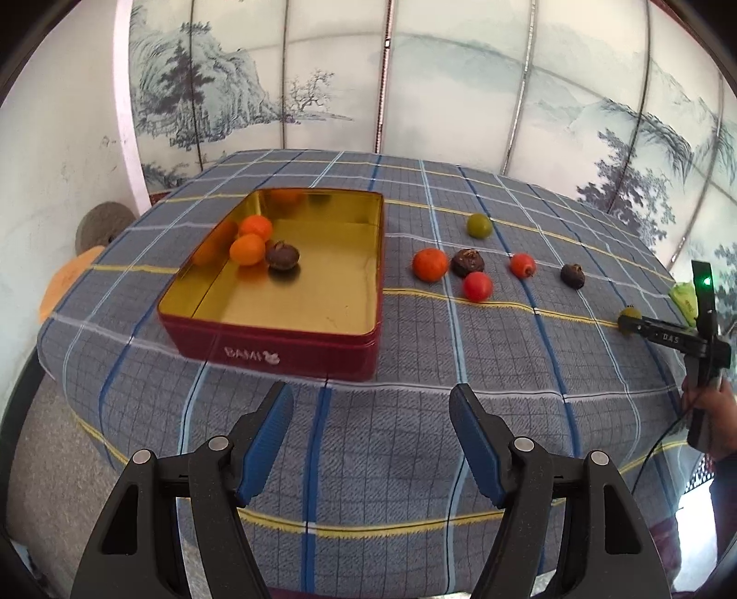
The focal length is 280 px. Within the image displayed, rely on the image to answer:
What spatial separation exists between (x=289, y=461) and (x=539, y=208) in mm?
653

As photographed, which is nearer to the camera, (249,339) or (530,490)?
(530,490)

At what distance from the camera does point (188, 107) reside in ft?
3.01

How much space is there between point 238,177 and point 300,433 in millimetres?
547

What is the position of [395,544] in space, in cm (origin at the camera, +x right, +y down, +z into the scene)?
(1.6, 14.4, 13.1)

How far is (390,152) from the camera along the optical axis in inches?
37.18

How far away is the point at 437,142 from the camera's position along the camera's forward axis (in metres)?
0.89

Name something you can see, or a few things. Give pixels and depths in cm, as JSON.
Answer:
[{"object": "red tin", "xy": [295, 350], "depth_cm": 18.3}, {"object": "brown fruit", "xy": [282, 256], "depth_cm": 27.7}]

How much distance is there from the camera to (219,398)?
7.28 inches

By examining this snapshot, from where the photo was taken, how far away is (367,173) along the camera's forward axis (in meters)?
0.54

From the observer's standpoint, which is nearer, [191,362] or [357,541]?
[357,541]

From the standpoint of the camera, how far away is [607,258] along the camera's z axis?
408 millimetres

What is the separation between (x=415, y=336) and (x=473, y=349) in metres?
0.05

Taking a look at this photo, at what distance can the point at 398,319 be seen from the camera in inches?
10.04

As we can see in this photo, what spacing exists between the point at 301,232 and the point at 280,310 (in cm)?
14.0

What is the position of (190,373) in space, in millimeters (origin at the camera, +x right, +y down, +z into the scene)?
(-147, 51, 196)

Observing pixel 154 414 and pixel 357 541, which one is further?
pixel 154 414

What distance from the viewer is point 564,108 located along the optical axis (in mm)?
640
